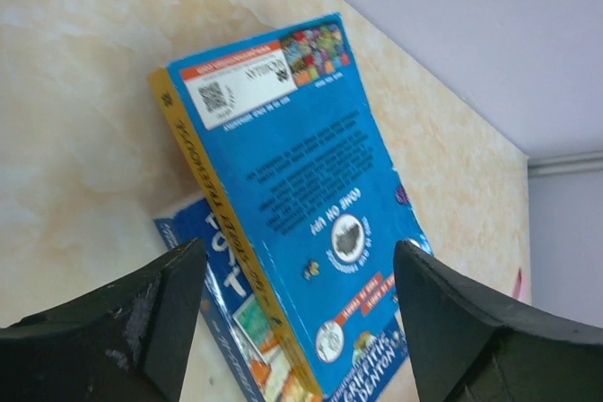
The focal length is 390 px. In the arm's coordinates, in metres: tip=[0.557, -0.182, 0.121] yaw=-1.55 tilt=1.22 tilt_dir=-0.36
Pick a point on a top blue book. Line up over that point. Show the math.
Top blue book: pixel (263, 100)
Going straight down, the gripper lands at: (178, 258)
Gap right in the picture: about 0.015 m
Gap up in the picture: about 0.081 m
Picture right, in the arm's axes = (cos(yaw), sin(yaw)) = (cos(-1.55), sin(-1.55)) = (0.021, -1.000)
Picture up, in the arm's axes = (-sin(yaw), cos(yaw)) = (1.000, 0.021)
Move = gap right * picture right + gap up * picture up = 0.015 * (0.021, -1.000) + 0.081 * (1.000, 0.021) = (0.081, -0.013) m
New position = tip + move = (0.557, -0.182) + (0.081, -0.013) = (0.638, -0.195) m
Length of the move = sqrt(0.081^2 + (-0.013)^2) = 0.082 m
Already lined up (within 0.02 m)? 0.082 >= 0.02, so no
